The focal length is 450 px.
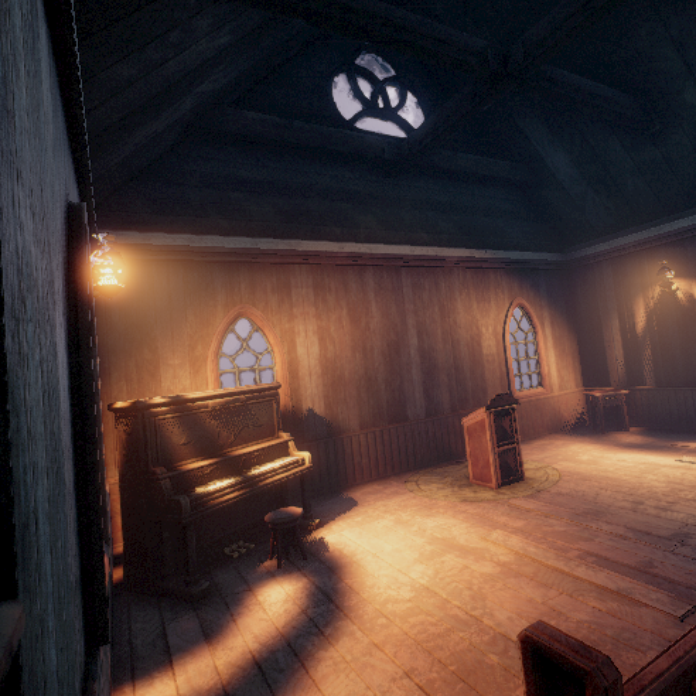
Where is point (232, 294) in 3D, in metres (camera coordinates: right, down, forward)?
(-1.72, -0.83, 7.09)

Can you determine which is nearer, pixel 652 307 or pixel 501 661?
pixel 501 661

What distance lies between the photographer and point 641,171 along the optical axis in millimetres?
8134

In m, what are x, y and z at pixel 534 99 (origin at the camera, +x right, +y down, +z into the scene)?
(3.63, -4.83, 8.30)

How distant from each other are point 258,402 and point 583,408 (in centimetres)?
813

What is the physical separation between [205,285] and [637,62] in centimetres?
777

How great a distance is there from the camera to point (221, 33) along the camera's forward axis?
4.93m

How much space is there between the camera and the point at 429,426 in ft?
27.6

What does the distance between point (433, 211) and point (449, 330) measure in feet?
8.02

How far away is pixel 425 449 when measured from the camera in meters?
8.33

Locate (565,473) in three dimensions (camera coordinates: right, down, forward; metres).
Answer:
(3.35, 1.91, 6.74)

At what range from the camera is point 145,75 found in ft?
14.6

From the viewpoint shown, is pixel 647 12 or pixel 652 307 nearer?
pixel 647 12

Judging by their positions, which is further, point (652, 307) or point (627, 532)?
point (652, 307)

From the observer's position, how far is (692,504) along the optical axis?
489cm

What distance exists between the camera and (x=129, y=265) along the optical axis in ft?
21.4

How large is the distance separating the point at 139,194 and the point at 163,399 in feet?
11.3

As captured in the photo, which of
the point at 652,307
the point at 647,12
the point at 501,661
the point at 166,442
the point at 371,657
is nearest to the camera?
the point at 501,661

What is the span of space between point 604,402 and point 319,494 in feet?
20.3

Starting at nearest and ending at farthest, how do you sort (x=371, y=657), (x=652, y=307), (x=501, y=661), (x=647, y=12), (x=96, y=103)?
(x=501, y=661) → (x=371, y=657) → (x=96, y=103) → (x=647, y=12) → (x=652, y=307)

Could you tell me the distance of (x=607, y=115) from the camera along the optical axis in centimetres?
683

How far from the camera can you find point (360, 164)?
831cm

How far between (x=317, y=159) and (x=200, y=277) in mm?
3005
